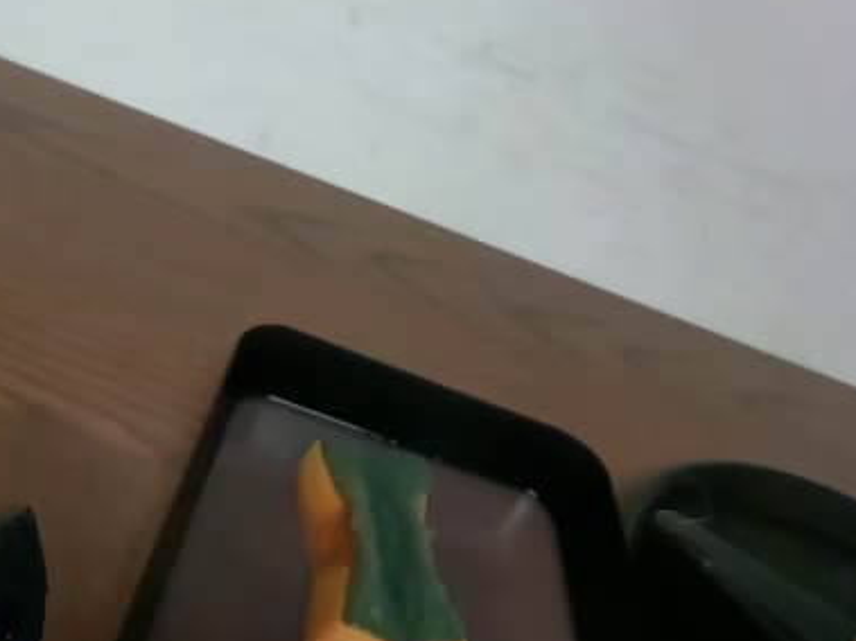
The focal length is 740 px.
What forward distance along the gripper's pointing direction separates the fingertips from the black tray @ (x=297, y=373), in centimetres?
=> Approx. 23.5 cm.
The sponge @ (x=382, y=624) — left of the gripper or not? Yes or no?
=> No.
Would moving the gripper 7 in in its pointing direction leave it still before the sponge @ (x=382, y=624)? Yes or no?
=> No.
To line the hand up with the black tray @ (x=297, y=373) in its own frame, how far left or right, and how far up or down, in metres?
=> Left: 0.022 m, down: 0.124 m.
